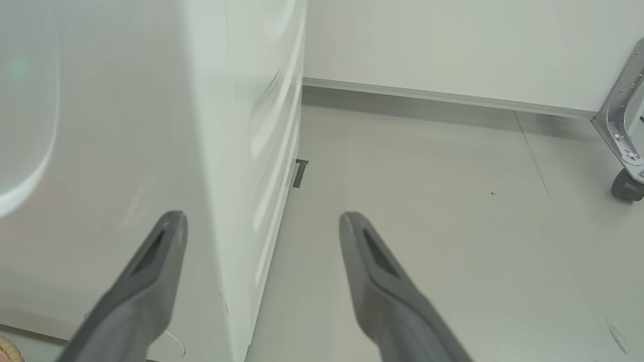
The camera sees the surface at (610, 296) at a depth of 0.61 m.
The distance from the camera to the surface at (331, 55) is 0.81 m.
From the viewpoint of this photo, the surface at (439, 84) is 0.84 m away.
The vector from the surface at (610, 296) to the surface at (366, 181) has a length of 0.38 m.
